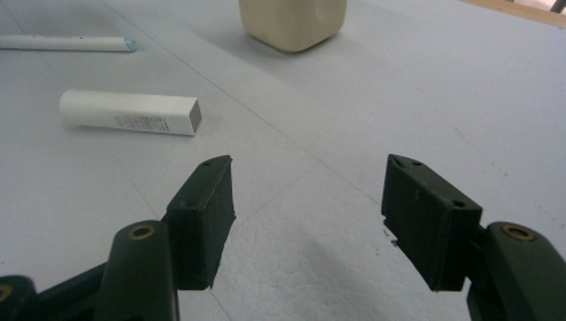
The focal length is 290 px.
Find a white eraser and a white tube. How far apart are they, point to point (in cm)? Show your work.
White eraser: at (132, 111), depth ≈ 18.4 cm
White tube: at (16, 42), depth ≈ 27.5 cm
Gap across the image ≈ 17.8 cm
Depth gap = 27.5 − 18.4 = 9.1 cm
Total distance = √(gap across the image² + depth gap²) = √(17.8² + 9.1²) = 20.0 cm
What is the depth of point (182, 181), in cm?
17.1
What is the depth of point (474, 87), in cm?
22.5
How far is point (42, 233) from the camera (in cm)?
15.1
